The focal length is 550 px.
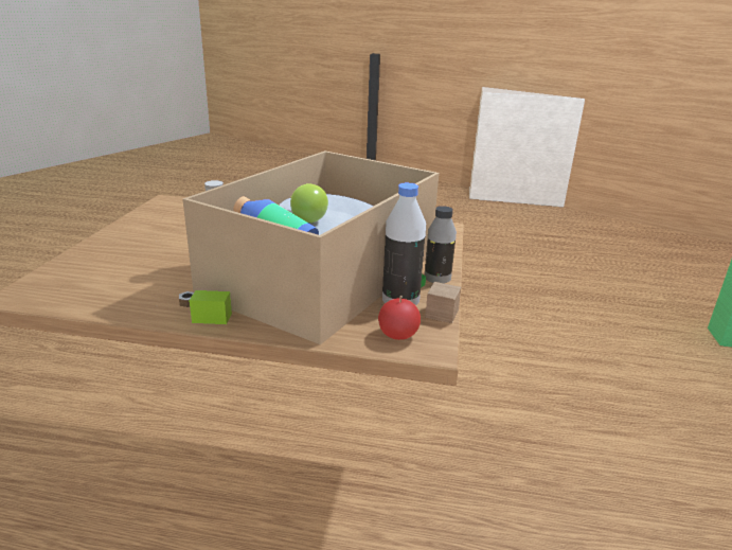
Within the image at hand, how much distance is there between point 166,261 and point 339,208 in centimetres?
34.0

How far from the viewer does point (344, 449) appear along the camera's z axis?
1.575 meters

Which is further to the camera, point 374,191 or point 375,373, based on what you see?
point 374,191

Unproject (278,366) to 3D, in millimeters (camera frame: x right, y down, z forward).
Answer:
(-305, 315, 1914)

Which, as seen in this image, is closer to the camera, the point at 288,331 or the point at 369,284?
the point at 288,331

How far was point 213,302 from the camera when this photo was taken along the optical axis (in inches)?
32.62

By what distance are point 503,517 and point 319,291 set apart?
0.945 meters

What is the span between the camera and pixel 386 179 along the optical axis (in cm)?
108.0

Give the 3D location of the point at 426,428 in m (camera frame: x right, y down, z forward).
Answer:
(0.182, 0.461, 1.661)

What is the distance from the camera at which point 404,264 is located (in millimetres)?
870

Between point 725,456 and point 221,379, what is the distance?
1.549m

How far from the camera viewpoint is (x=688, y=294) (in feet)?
8.177

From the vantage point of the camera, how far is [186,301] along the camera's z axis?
0.882 m

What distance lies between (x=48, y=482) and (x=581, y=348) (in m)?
1.770

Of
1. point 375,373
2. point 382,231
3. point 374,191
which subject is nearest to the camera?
point 375,373

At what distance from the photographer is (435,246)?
95.9cm

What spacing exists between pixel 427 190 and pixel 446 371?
36.8cm

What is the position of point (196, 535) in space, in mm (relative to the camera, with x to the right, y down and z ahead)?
(-400, 614, 1317)

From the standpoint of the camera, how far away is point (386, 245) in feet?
2.885

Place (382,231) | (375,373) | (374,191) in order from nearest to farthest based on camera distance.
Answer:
1. (375,373)
2. (382,231)
3. (374,191)

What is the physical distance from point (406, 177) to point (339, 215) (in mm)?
152

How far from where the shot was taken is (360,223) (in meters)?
0.812
